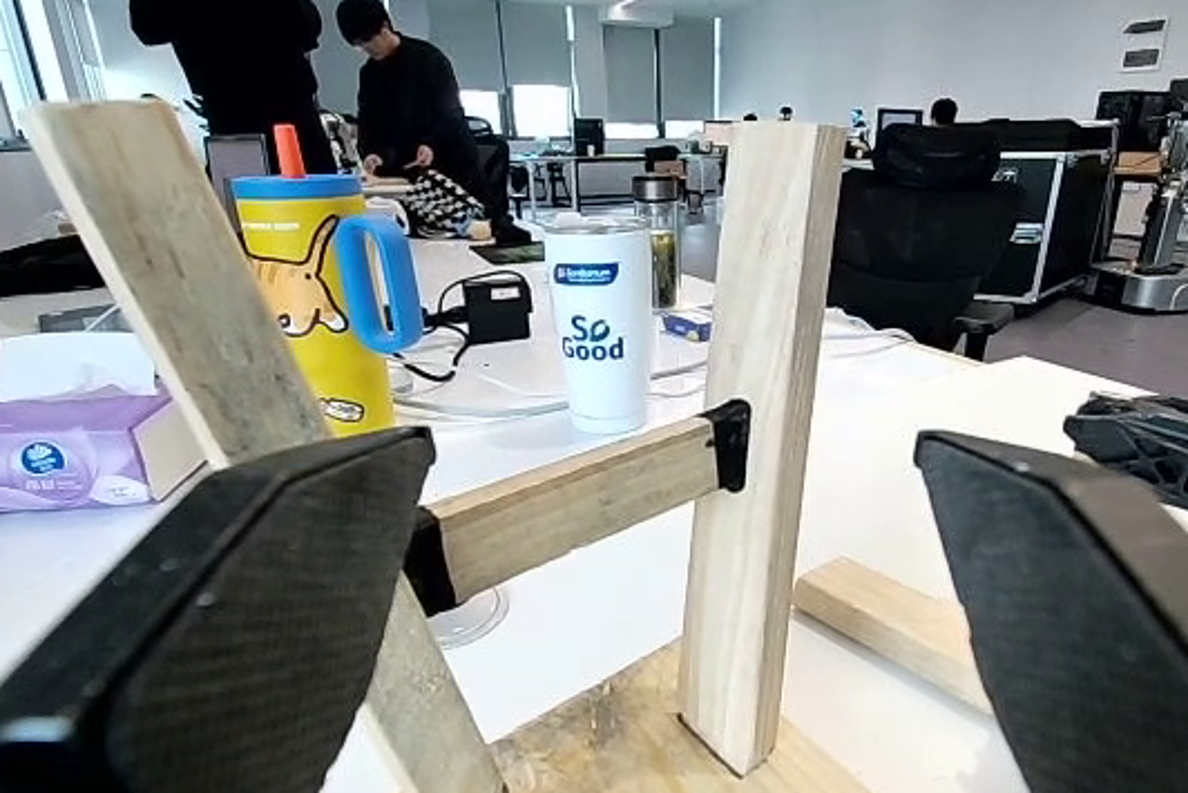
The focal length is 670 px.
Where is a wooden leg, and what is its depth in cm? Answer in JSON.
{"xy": [782, 195], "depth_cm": 21.4}
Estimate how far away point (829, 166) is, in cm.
21.3
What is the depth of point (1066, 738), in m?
0.064
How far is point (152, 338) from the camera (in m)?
0.110
